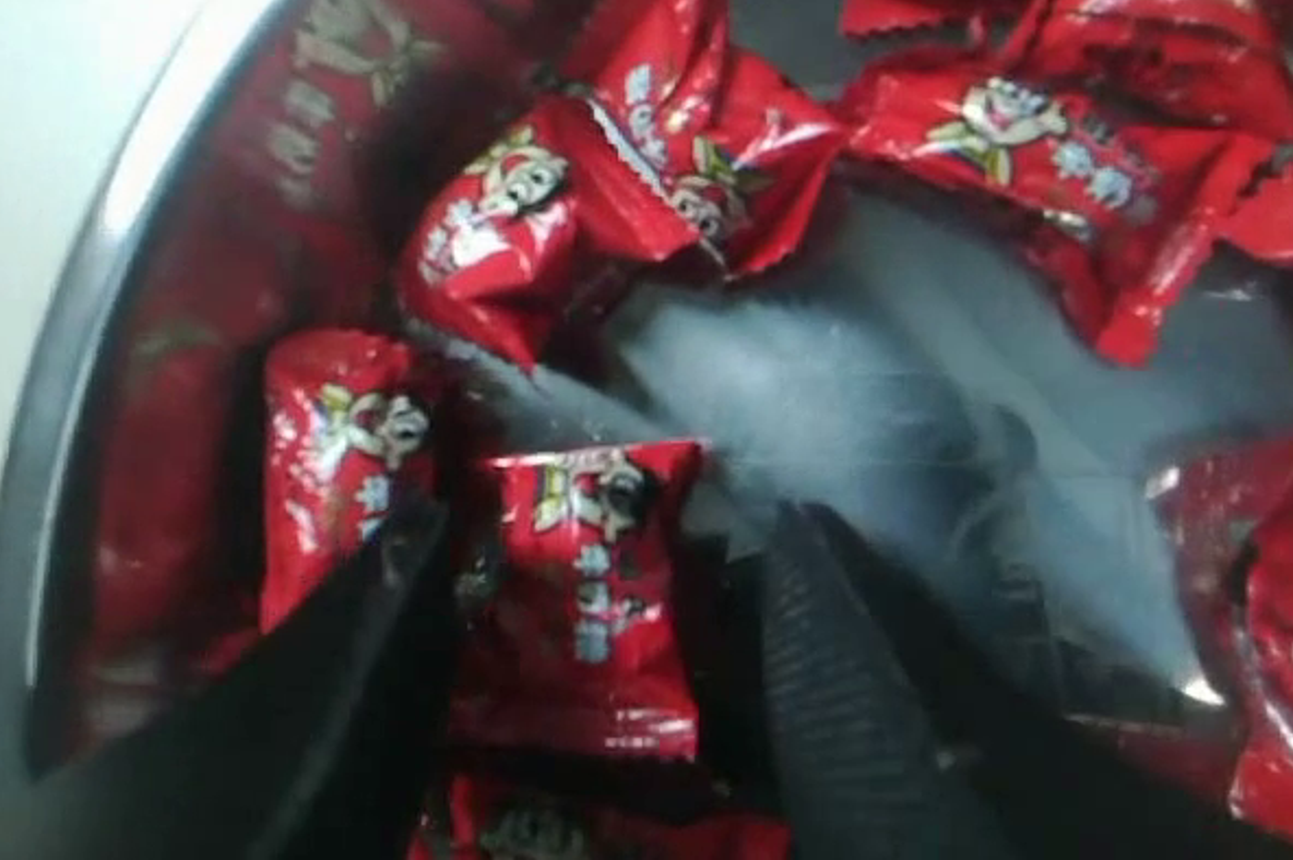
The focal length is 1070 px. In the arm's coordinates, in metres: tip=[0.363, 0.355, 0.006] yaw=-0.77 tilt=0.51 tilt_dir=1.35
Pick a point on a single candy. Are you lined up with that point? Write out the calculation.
Single candy: pixel (577, 627)
Spot straight below the gripper: (616, 576)
Gap right in the picture ≈ -0.004 m
Gap up in the picture ≈ -0.006 m
Picture right, in the arm's axes = (cos(yaw), sin(yaw)) = (cos(-0.77), sin(-0.77)) = (0.718, -0.696)
Picture up, in the arm's axes = (-sin(yaw), cos(yaw)) = (0.696, 0.718)
Move = gap right × picture right + gap up × picture up = -0.004 × (0.718, -0.696) + (-0.006) × (0.696, 0.718) = (-0.007, -0.002) m
Goal = tip + move = (0.363, 0.355) + (-0.007, -0.002) = (0.356, 0.353) m
Distance to move = √((-0.007)² + (-0.002)²) = 0.007 m
Lined up (within 0.02 m)? 0.007 < 0.02, so yes
